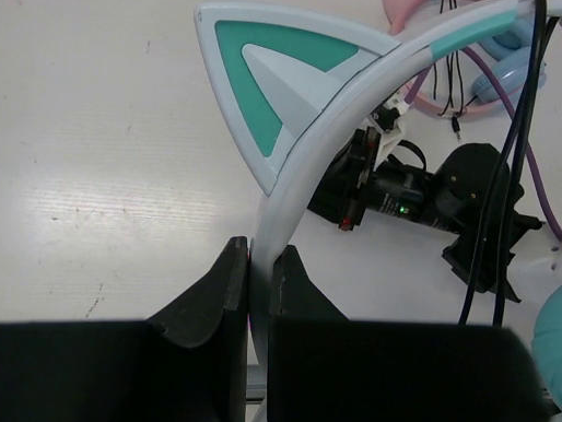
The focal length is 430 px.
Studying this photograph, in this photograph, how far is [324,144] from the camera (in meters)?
0.114

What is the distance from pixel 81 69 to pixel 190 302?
497 millimetres

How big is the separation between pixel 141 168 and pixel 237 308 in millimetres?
445

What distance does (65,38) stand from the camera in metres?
0.497

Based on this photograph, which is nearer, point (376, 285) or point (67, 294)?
point (67, 294)

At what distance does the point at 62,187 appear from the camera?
0.483 m

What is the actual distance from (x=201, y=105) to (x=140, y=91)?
7.3 cm

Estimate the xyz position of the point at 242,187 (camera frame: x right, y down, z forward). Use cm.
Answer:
(-4.6, -2.8, 51.6)

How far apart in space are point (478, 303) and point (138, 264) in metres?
0.424

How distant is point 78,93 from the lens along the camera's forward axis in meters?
0.494

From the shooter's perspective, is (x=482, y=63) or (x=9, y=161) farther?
(x=482, y=63)

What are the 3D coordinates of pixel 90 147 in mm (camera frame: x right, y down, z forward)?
(-220, -74, 491)

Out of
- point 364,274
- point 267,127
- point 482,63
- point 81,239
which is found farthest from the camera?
point 482,63

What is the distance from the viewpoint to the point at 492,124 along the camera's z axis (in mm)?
577

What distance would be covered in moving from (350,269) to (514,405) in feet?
1.657

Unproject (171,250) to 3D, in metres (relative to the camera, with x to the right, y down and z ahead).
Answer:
(-0.127, 0.046, 0.496)

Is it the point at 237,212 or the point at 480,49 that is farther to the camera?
the point at 480,49

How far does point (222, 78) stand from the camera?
11.1 cm

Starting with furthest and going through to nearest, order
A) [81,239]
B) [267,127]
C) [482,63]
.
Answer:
[482,63] → [81,239] → [267,127]

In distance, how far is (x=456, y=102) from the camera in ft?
1.859

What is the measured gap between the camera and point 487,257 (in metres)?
0.410

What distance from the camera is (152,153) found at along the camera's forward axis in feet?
1.648

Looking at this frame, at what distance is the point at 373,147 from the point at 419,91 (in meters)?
0.194
